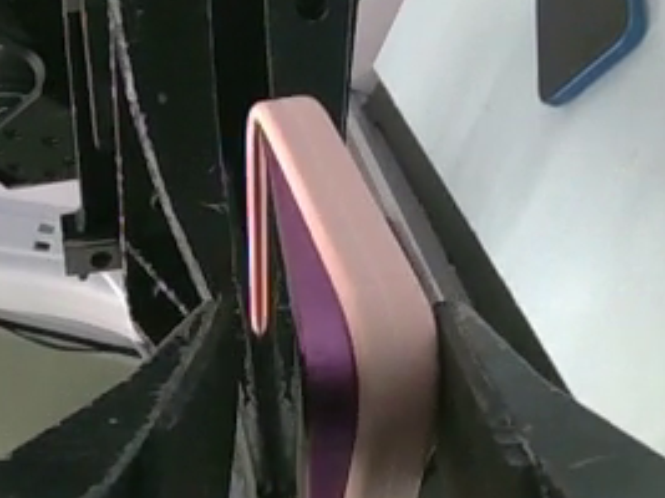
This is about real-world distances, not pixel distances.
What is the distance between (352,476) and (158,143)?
11.5 cm

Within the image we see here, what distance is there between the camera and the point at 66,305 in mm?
521

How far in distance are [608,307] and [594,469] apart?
34.9 centimetres

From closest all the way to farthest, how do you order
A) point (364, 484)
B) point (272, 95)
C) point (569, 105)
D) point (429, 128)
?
1. point (364, 484)
2. point (272, 95)
3. point (569, 105)
4. point (429, 128)

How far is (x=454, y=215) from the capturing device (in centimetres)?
59.0

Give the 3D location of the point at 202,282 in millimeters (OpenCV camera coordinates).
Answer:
(-30, 8, 229)

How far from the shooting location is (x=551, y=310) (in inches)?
18.03

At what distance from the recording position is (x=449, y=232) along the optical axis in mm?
595

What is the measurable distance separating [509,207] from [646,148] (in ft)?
0.35

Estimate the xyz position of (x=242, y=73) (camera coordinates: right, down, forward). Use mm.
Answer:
(-21, -41, 227)

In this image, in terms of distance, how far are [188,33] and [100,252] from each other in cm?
8.0

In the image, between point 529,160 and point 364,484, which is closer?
point 364,484

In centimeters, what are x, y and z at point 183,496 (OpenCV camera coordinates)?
(-1.2, 1.9, 7.6)

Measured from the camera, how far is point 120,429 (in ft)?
0.31

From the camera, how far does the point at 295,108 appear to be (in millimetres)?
170

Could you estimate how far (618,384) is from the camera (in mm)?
400

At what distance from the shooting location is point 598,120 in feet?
1.52

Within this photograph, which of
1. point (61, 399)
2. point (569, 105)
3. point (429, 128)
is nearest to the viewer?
point (569, 105)

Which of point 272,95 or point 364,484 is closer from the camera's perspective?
point 364,484

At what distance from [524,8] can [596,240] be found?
184mm

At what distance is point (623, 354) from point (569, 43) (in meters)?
0.17

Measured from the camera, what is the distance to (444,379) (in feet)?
0.35
